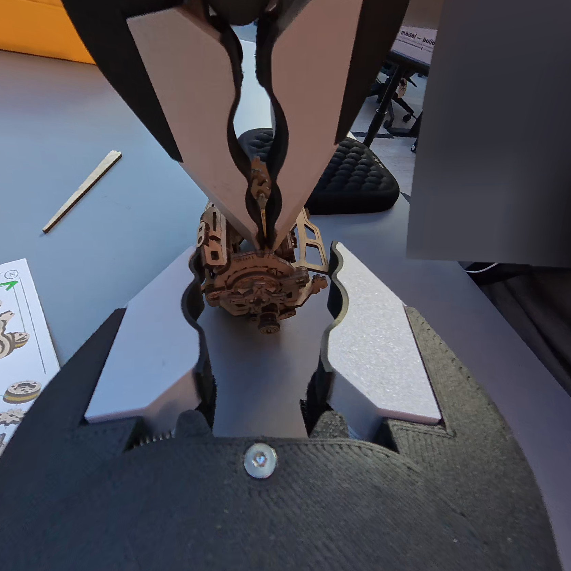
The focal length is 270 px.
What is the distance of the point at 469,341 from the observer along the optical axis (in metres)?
0.234

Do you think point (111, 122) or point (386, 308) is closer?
point (386, 308)

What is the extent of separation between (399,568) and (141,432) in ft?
0.172

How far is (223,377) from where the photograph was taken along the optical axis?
162 mm

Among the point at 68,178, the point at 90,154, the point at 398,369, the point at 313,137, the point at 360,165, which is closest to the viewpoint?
the point at 398,369

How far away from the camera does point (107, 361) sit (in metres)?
0.071

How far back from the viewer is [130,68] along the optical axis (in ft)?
0.238

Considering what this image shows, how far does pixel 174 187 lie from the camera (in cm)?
23.4

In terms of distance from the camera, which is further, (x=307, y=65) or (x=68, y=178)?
(x=68, y=178)

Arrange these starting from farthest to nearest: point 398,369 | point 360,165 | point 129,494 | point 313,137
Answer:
point 360,165 → point 313,137 → point 398,369 → point 129,494

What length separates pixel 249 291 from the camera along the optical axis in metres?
0.136

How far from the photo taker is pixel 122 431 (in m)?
0.058

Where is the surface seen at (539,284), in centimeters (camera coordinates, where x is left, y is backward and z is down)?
(-21.8, -25.3, -0.2)

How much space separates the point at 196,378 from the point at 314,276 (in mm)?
96

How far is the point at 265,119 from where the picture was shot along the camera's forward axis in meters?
0.348

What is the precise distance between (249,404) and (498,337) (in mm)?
218

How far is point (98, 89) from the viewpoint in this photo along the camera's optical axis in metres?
0.280

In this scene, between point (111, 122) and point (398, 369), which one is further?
point (111, 122)

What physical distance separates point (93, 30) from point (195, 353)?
90 mm

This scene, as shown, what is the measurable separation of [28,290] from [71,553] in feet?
0.549

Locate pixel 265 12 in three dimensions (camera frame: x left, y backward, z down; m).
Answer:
(0.007, -0.088, -0.094)

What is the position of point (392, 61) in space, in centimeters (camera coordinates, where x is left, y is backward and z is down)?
(-29.3, -75.0, -62.6)

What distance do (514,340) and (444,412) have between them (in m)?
0.242
